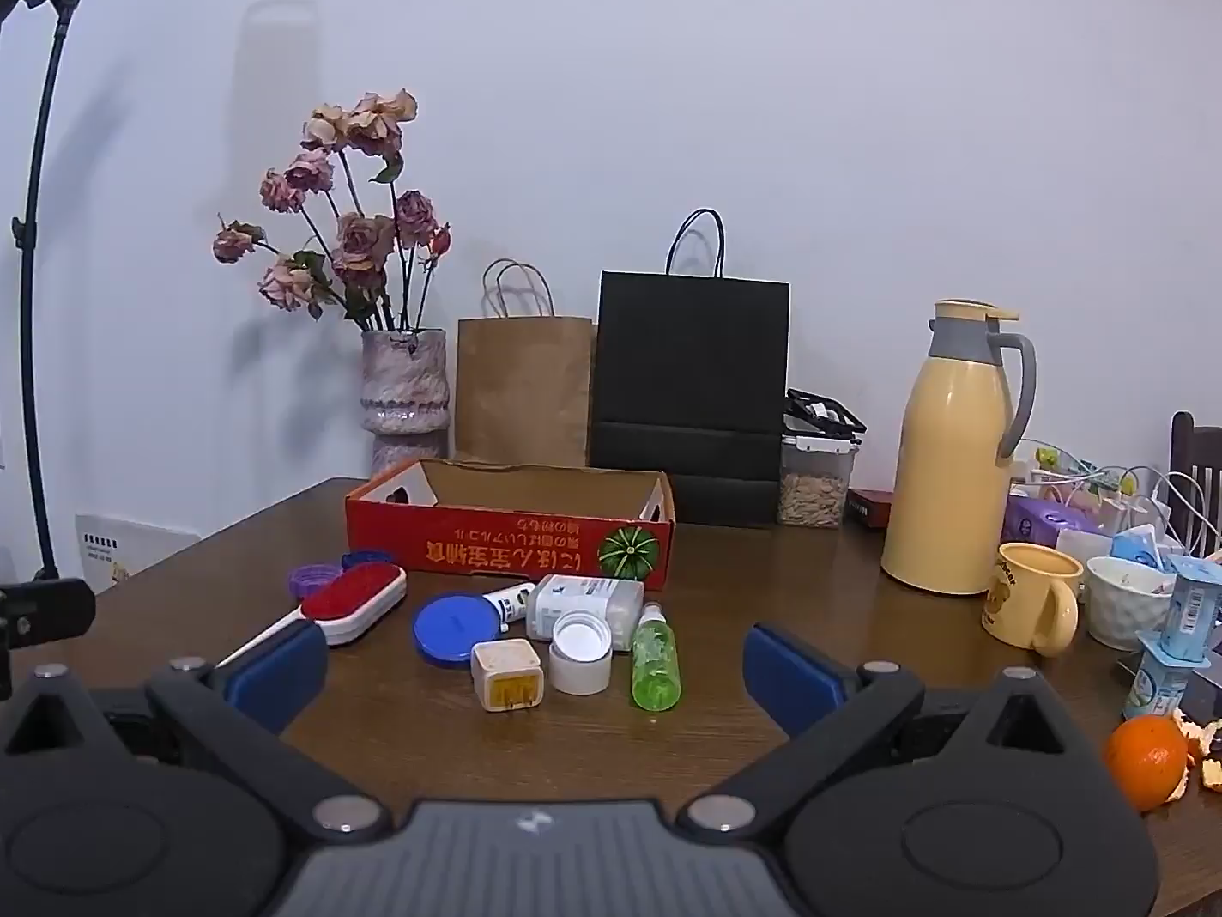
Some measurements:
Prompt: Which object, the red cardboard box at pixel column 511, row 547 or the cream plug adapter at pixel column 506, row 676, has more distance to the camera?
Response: red cardboard box

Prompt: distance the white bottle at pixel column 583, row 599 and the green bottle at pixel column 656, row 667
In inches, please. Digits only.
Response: 4

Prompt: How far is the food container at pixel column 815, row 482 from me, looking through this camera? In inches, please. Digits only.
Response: 32

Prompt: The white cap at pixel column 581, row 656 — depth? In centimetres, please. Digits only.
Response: 42

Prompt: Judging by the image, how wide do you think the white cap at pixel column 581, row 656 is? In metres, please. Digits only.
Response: 0.04

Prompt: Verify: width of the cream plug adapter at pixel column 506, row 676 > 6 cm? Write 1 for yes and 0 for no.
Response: 0

